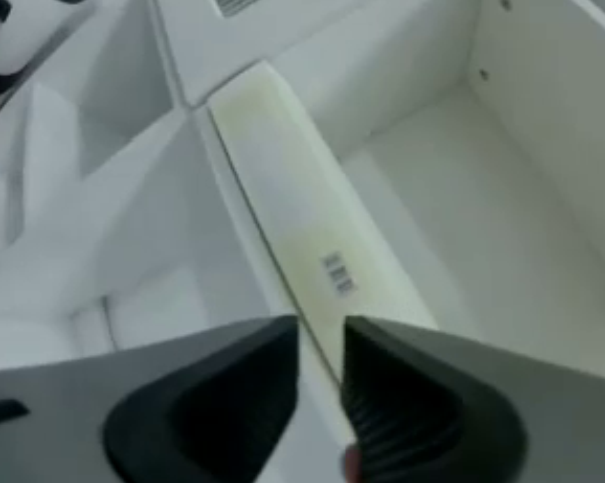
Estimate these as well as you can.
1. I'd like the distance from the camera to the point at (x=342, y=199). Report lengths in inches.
The camera sees the point at (x=342, y=199) at a depth of 7.3 in.
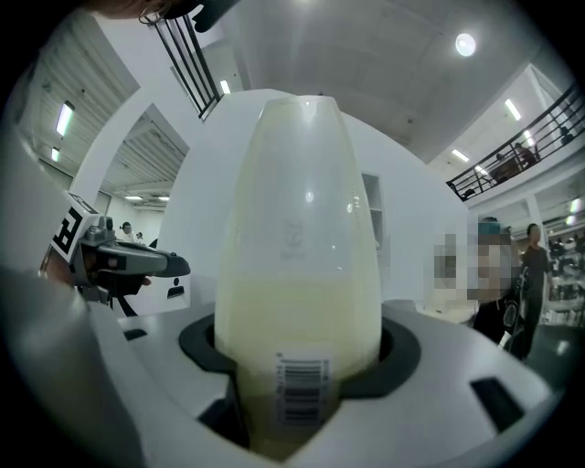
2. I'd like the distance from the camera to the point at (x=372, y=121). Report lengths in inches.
The camera sees the point at (x=372, y=121) at a depth of 124.6 in.
